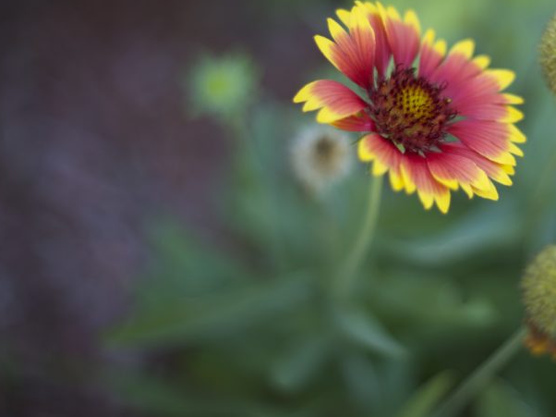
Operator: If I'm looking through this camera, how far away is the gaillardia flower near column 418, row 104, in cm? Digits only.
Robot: 26.3
